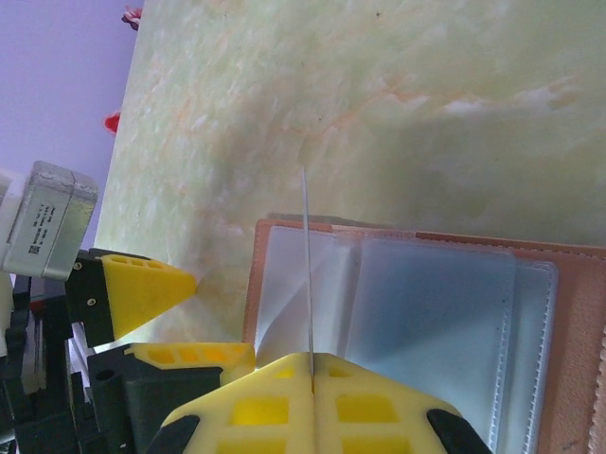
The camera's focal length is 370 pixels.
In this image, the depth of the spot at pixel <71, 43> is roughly 551 millimetres.
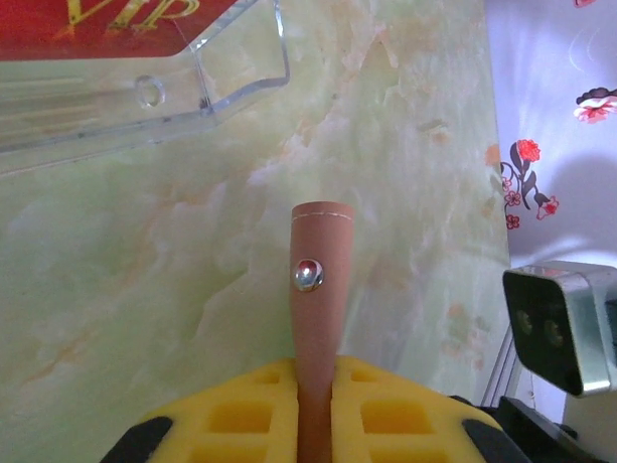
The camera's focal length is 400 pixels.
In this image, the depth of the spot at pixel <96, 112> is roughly 89 millimetres.
